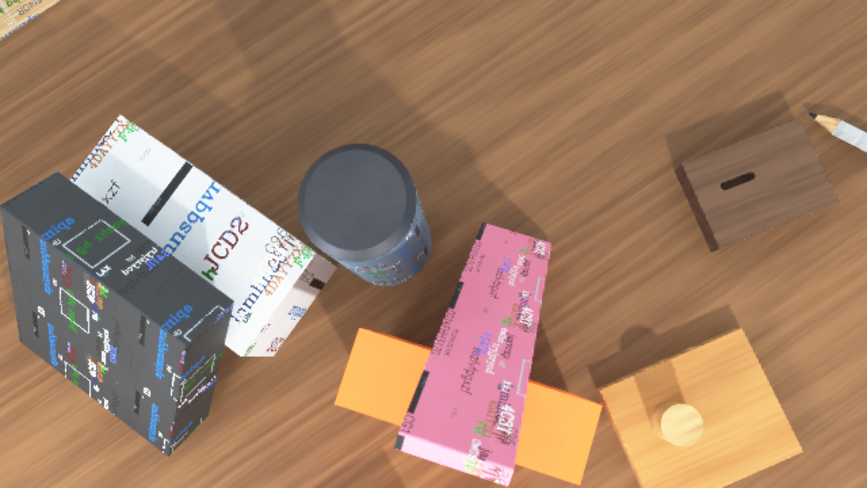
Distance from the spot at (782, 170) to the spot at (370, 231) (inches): 10.2 in
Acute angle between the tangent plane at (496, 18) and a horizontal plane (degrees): 0°
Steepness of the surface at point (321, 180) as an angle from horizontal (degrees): 0°
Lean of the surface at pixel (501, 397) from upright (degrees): 33°
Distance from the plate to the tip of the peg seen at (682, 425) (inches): 1.0 in
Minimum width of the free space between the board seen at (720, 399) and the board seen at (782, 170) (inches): 1.8 in
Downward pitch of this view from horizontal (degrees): 81°
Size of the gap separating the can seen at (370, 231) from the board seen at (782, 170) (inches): 6.0 in
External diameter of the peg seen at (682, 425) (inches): 0.9 in
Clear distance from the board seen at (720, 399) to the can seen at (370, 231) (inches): 4.9 in
